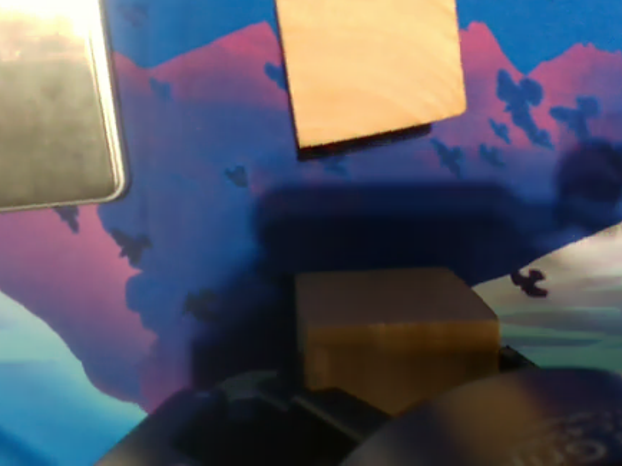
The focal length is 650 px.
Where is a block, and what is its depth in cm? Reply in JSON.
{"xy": [367, 16], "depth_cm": 17.9}
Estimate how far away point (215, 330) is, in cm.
25.3
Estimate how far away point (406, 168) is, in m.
0.240
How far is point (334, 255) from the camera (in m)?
0.247
